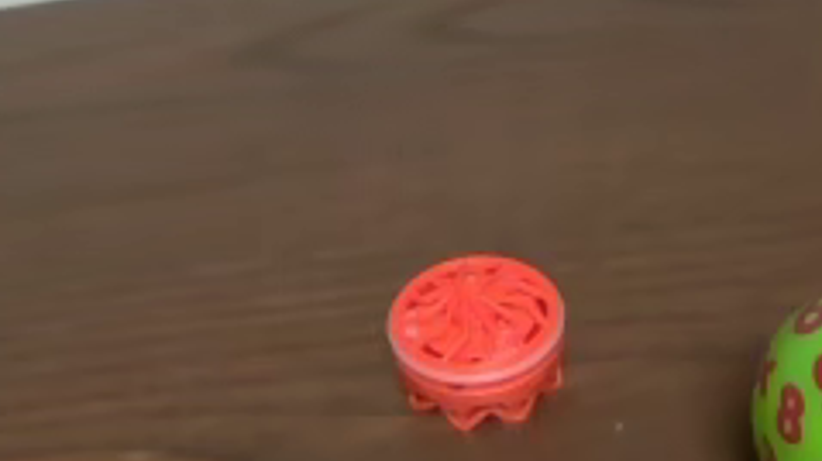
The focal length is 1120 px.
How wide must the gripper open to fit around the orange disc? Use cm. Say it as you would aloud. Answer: five centimetres
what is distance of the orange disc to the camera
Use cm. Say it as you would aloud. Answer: thirty-two centimetres
